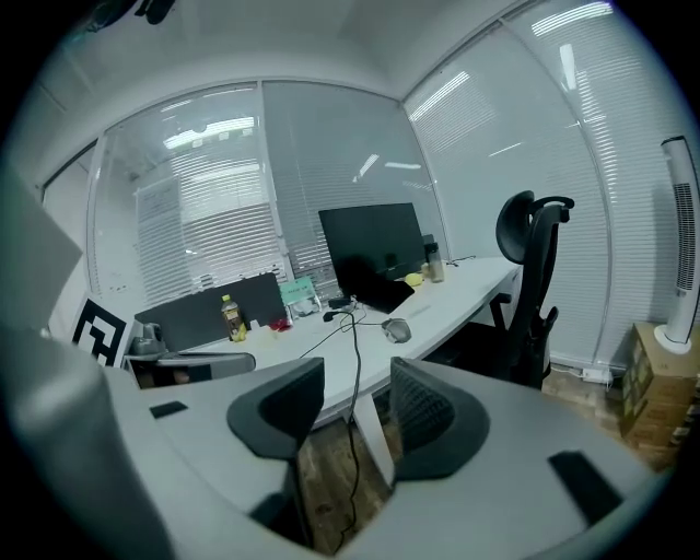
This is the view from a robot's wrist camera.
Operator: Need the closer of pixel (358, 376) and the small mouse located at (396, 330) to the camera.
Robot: pixel (358, 376)
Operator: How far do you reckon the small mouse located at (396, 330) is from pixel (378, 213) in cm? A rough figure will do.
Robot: 66 centimeters
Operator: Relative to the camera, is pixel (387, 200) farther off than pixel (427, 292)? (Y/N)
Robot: Y
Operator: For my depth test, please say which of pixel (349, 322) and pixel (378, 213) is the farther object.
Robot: pixel (378, 213)
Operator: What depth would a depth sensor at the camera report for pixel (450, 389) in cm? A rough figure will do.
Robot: 6 centimeters
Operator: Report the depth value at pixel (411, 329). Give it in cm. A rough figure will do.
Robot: 42 centimeters
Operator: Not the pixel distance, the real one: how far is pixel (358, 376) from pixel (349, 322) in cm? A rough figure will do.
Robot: 30 centimeters
